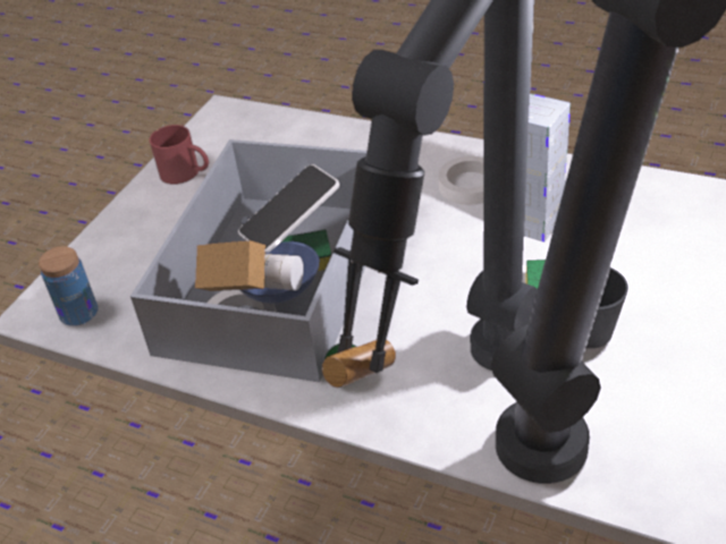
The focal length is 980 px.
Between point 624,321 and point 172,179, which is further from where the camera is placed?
point 172,179

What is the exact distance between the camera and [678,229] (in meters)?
1.518

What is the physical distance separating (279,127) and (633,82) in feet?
3.357

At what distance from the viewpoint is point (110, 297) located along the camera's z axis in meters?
1.517

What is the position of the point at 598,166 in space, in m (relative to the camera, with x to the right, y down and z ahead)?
(0.225, -0.101, 0.949)

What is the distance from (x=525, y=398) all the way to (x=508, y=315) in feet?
0.560

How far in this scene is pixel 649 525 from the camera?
3.748ft

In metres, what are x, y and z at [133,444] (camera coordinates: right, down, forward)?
(-0.590, 0.445, 2.498)

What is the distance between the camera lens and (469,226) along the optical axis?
1569mm

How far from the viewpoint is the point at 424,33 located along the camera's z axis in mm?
912

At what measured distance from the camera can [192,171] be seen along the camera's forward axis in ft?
5.663

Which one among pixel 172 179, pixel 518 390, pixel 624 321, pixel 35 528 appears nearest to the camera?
pixel 518 390

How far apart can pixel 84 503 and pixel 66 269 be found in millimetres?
1155

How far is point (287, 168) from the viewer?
5.251ft

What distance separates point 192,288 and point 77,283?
0.177 m

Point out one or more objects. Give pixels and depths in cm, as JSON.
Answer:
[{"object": "cylinder", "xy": [354, 364], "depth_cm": 98.9}, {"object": "mug", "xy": [176, 154], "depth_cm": 168.6}, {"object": "jar", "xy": [68, 286], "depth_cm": 141.8}, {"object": "box", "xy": [230, 266], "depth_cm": 133.0}]

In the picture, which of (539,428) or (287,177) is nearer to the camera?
(539,428)

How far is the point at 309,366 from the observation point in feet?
4.366
